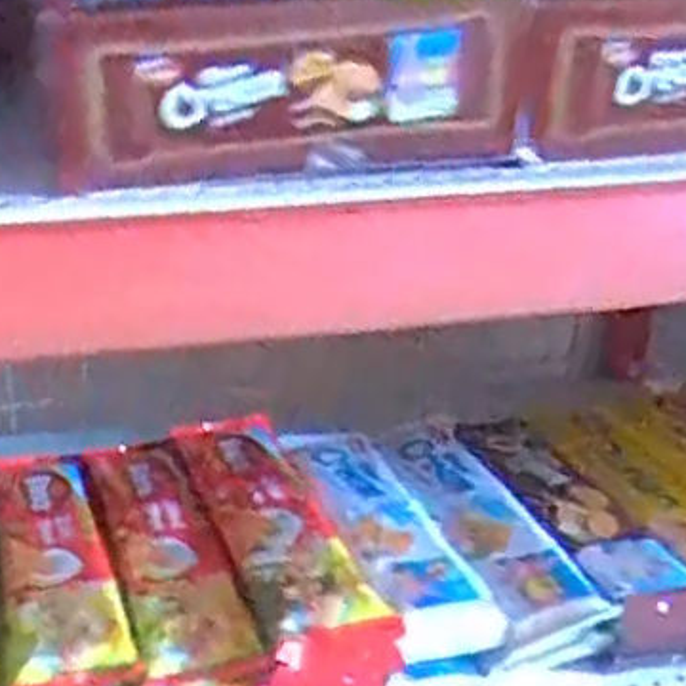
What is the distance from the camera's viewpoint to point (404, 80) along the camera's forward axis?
1.229 ft

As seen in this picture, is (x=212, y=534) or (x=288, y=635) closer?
(x=288, y=635)

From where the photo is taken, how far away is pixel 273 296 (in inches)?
16.43

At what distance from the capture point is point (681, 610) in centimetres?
52.0

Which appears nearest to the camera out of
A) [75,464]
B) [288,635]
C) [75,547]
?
[288,635]

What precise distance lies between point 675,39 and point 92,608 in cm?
32.2

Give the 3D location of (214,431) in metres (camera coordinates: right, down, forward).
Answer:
(-0.072, 0.050, 0.623)

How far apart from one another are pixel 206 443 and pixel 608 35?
309 mm

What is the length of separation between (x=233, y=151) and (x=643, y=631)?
29.9cm

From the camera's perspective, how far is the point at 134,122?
1.167 ft

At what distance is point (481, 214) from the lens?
1.263ft

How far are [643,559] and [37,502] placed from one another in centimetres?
30.6

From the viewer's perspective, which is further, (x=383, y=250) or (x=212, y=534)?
(x=212, y=534)

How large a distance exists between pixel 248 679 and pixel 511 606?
0.419 ft

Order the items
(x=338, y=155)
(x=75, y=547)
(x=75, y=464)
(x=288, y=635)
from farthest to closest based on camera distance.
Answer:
(x=75, y=464) → (x=75, y=547) → (x=288, y=635) → (x=338, y=155)

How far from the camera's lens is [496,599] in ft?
1.687

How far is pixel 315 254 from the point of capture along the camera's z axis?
1.286 feet

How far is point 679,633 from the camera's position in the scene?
52.2cm

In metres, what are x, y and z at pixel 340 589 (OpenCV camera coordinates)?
(-0.001, 0.107, 0.480)

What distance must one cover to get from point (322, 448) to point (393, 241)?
0.270m

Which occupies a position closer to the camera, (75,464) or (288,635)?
(288,635)

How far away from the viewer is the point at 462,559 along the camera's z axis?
54.2cm

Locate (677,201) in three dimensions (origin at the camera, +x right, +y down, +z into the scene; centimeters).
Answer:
(11.2, -4.7, 39.8)
